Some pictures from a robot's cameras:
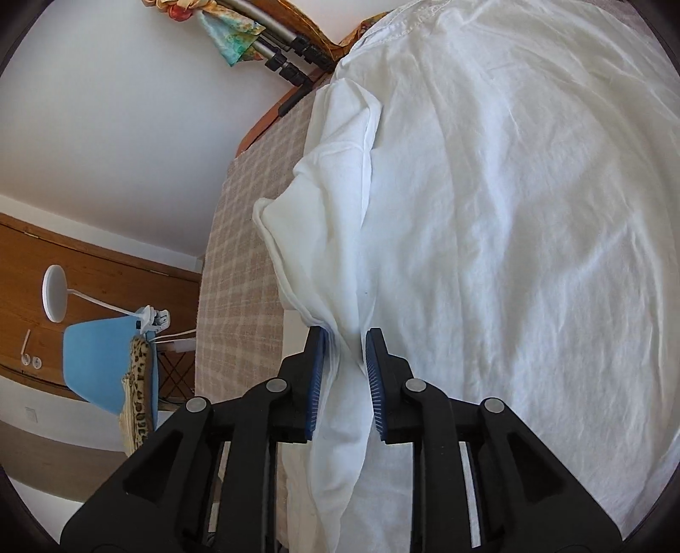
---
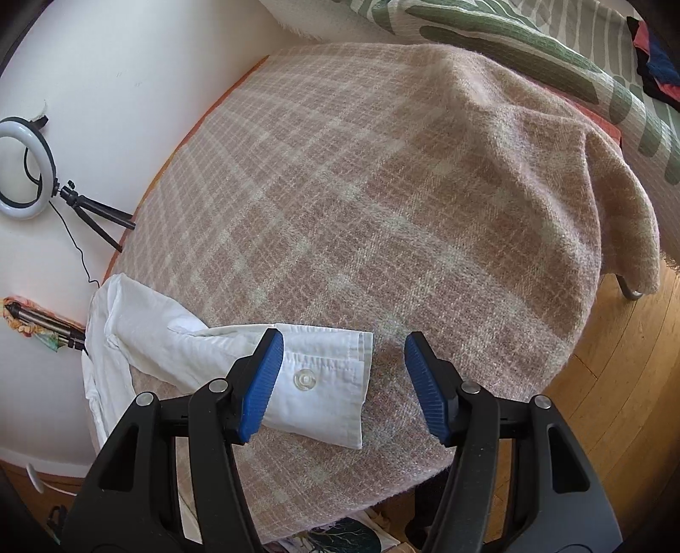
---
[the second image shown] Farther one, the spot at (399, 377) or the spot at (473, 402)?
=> spot at (399, 377)
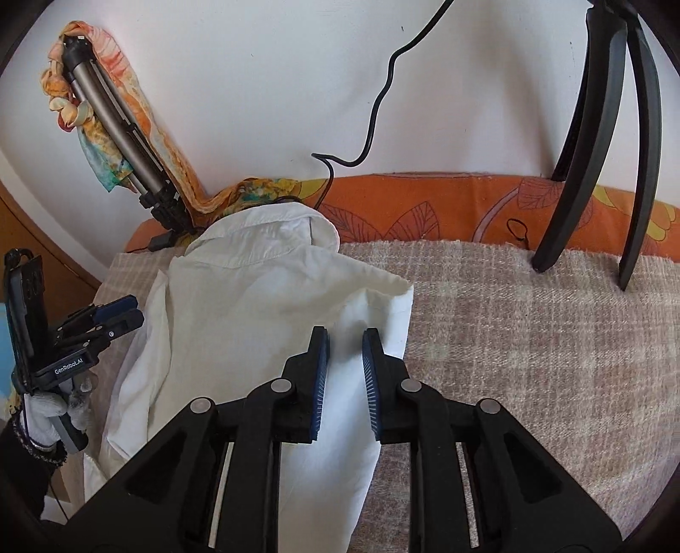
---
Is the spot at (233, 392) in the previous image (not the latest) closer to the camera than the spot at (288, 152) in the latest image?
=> yes
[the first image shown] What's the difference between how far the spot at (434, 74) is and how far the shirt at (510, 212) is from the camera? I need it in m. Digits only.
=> 0.034
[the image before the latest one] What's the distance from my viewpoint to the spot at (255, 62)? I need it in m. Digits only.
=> 0.431
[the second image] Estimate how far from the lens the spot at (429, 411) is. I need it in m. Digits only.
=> 0.077
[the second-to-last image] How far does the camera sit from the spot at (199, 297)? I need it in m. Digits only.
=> 0.215
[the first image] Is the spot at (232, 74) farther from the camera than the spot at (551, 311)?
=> yes
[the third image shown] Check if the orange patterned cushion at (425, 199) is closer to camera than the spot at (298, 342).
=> no
